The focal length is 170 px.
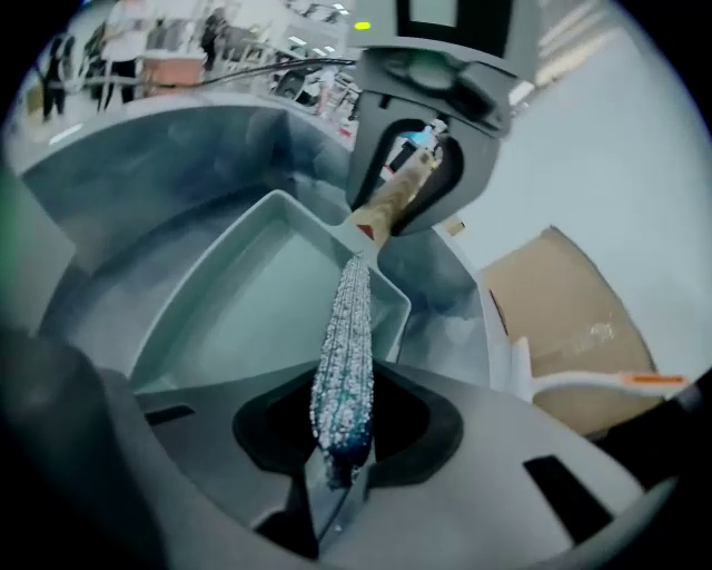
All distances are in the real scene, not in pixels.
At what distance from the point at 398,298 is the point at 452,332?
0.10 metres

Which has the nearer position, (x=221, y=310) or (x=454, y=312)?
(x=221, y=310)

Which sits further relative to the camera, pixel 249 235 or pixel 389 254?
pixel 389 254

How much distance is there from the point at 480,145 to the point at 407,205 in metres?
0.08

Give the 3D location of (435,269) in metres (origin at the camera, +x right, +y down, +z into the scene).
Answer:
(0.109, -0.013, 0.212)

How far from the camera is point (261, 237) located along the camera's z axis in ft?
0.44

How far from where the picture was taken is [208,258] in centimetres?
8.8

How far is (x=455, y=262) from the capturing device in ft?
0.64

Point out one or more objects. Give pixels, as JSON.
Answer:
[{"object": "sparkly scrubber", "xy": [346, 335]}]

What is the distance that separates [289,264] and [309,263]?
18 millimetres

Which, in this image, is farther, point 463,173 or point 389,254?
point 389,254

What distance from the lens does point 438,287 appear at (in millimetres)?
226

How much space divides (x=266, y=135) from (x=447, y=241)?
26.5 centimetres

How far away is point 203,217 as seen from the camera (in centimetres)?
14.6

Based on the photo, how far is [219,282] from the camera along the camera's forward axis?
0.369 ft

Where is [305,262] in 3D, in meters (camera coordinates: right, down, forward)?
(-0.045, -0.016, 0.148)

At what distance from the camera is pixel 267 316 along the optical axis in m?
0.13

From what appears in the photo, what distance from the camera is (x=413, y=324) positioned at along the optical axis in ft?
0.86
